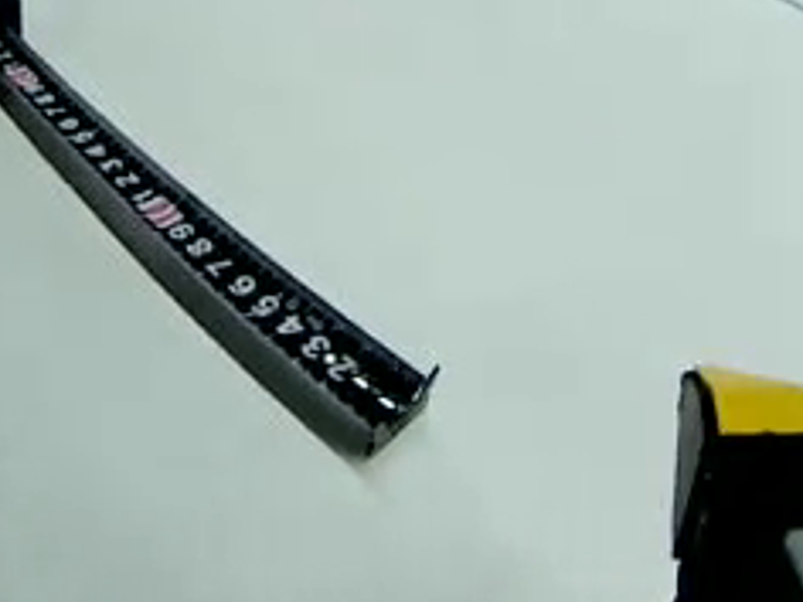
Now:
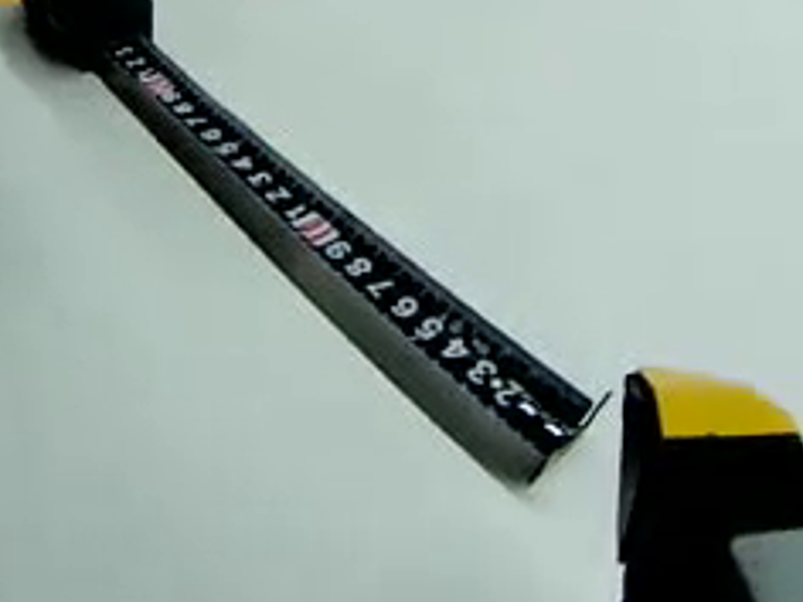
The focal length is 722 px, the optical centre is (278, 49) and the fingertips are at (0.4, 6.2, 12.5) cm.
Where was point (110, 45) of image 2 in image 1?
out of view
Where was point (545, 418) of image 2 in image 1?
[378, 392]
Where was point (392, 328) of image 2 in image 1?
[229, 306]
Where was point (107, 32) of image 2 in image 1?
out of view
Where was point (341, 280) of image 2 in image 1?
[182, 260]
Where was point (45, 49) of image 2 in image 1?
out of view
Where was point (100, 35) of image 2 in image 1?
out of view
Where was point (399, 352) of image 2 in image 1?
[237, 329]
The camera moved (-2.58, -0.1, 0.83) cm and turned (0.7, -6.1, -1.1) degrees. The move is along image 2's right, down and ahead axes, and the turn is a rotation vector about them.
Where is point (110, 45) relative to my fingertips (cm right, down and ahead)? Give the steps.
Match in image 1: out of view, so can't triangulate
Depth ≈ 30.4 cm
Right of the camera = (x - centre x) × depth / focal length = (110 - 278) × 30.4 / 722 = -7.1 cm
Down from the camera = (y - centre y) × depth / focal length = (45 - 49) × 30.4 / 722 = -0.2 cm
From the fingertips = (right, down, depth) - fingertips = (-7.1, -0.2, 30.4) - (0.4, 6.2, 12.5) = (-7.5, -6.4, 17.9) cm
Would closing now pinch that exact spot? no
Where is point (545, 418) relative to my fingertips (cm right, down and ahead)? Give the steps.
Match in image 1: (378, 392)
Lens distortion: too large to triangulate
Depth ≈ 15.7 cm
Right of the camera ≈ 6.8 cm
Down from the camera ≈ 9.4 cm
From the fingertips = (right, down, depth) - fingertips = (6.8, 9.4, 15.7) - (0.4, 6.2, 12.5) = (6.4, 3.2, 3.2) cm
Would closing now pinch that exact spot? no
